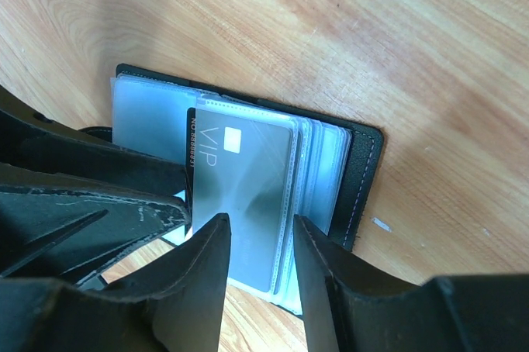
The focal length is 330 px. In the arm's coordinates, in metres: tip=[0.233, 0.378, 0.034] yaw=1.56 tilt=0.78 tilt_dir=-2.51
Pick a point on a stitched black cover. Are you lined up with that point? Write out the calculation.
Stitched black cover: pixel (366, 148)
Spot straight below the gripper: (261, 216)
Error right in the image ≈ 0.044 m
Error up in the image ≈ 0.033 m
Image right, in the arm's axes = (cos(yaw), sin(yaw)) = (cos(1.56), sin(1.56)) = (0.011, 1.000)
Image up, in the arm's axes = (-sin(yaw), cos(yaw)) = (-1.000, 0.011)
Move = error right × image right + error up × image up = 0.044 × (0.011, 1.000) + 0.033 × (-1.000, 0.011) = (-0.033, 0.044) m
Goal = tip + move = (0.233, 0.378) + (-0.033, 0.044) = (0.200, 0.422) m
Distance to move = √((-0.033)² + 0.044²) = 0.055 m
Lined up (within 0.02 m)? 0.055 ≥ 0.02, so no
